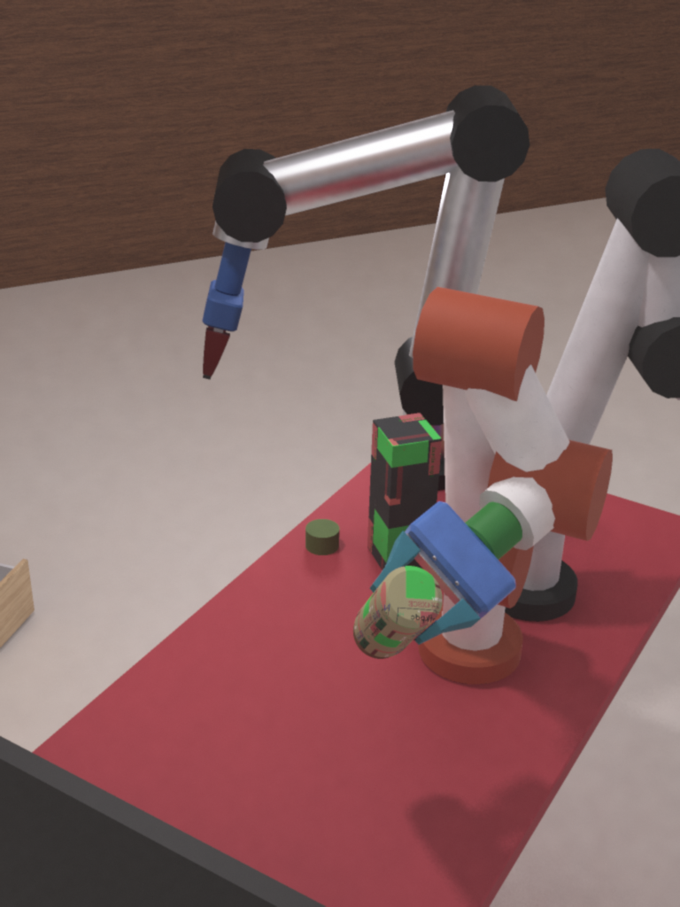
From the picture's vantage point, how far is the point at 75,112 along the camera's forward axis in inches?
161.12

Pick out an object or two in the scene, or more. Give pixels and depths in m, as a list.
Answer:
- box [400, 479]: 1.596 m

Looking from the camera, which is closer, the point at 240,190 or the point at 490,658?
the point at 490,658

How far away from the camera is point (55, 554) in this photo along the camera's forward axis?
9.340 feet

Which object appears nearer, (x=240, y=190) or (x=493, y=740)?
(x=493, y=740)

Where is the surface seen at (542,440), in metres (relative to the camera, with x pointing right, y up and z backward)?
(0.210, 0.013, -1.224)

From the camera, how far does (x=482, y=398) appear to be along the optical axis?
3.995ft

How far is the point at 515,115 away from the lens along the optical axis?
5.203ft

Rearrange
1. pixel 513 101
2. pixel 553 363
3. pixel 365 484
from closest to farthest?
pixel 365 484, pixel 553 363, pixel 513 101

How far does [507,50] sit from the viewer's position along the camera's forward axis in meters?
4.761

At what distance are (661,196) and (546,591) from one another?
0.556 metres

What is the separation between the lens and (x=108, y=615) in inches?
104.37

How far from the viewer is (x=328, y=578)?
5.462 feet

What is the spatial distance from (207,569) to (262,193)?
4.333ft

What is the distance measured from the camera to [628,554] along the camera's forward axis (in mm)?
1733

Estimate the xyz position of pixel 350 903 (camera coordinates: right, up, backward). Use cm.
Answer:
(1.0, -45.4, -118.9)

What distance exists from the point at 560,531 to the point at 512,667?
11.94 inches

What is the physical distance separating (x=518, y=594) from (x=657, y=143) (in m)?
4.363
